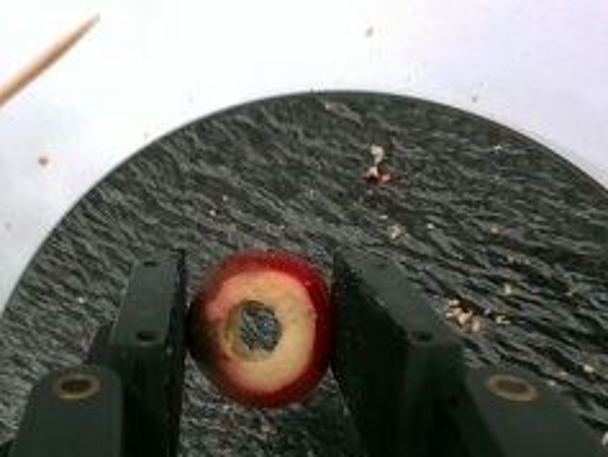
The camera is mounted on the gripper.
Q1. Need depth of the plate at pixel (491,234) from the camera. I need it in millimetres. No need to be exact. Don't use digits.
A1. one hundred seventy-three millimetres

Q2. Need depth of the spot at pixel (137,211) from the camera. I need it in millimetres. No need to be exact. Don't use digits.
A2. one hundred ninety millimetres

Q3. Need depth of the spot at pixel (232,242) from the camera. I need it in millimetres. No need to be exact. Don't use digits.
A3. one hundred eighty-seven millimetres

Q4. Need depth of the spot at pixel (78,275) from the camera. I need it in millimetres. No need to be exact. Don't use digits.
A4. one hundred eighty-four millimetres

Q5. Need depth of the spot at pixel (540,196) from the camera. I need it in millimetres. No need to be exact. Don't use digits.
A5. one hundred seventy-one millimetres

